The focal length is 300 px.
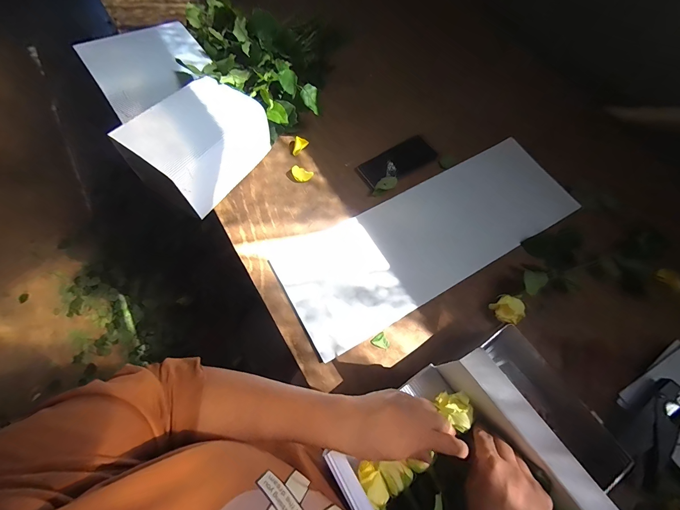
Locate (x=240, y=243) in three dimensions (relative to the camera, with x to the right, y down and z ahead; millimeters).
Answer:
(-190, -22, 580)

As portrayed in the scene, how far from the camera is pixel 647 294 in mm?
537

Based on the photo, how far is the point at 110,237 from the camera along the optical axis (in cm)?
150.8

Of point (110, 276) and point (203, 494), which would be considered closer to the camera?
point (203, 494)

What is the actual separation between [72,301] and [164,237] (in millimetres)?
499

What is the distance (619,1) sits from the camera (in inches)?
28.13

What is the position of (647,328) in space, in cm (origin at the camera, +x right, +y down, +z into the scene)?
(51.6, 12.4, 51.1)

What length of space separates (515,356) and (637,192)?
0.549m

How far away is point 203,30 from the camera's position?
2.194 ft

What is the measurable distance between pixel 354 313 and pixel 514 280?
0.282 meters

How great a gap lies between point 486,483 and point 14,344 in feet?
6.801

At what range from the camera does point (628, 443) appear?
1.434ft

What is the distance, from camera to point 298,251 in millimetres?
577

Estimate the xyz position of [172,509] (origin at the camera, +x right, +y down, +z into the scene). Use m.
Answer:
(-0.097, 0.147, 0.176)

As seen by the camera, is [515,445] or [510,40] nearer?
[515,445]

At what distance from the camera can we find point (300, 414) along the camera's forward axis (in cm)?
28.7

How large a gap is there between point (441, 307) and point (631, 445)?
0.314m

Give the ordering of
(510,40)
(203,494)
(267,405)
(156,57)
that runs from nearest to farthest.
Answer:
(203,494) → (267,405) → (156,57) → (510,40)

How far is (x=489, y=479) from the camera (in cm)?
29.0

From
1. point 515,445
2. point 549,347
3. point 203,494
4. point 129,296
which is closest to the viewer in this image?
point 203,494

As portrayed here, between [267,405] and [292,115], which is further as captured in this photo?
[292,115]

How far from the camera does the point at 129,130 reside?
53.0 centimetres

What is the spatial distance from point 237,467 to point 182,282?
1.367 metres
